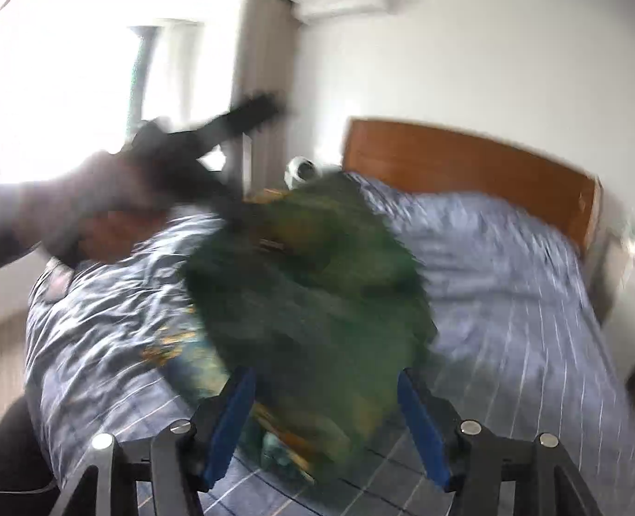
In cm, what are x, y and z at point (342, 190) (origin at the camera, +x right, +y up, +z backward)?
(2.6, 7.2, -29.5)

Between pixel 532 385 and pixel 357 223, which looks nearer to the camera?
pixel 357 223

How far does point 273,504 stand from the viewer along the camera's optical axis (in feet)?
0.567

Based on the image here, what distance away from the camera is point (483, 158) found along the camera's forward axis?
1.465 metres

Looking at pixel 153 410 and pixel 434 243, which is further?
pixel 434 243

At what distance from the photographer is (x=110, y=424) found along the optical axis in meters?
0.223

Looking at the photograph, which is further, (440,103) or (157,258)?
(440,103)

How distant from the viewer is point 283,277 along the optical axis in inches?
8.33

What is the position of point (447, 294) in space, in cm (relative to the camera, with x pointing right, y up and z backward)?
(31.6, -8.2, -64.4)

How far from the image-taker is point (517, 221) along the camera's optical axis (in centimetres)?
118.8

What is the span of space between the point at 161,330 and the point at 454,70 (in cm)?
215.8

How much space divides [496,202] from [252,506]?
1.609 metres

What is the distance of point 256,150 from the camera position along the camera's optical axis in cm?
233.3

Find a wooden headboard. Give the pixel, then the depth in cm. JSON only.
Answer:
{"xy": [460, 168], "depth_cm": 156.0}

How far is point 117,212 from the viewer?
0.551ft

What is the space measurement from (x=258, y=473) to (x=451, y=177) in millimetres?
1801

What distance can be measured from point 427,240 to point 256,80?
204.5 cm

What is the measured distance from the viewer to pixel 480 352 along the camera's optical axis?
43.0 cm
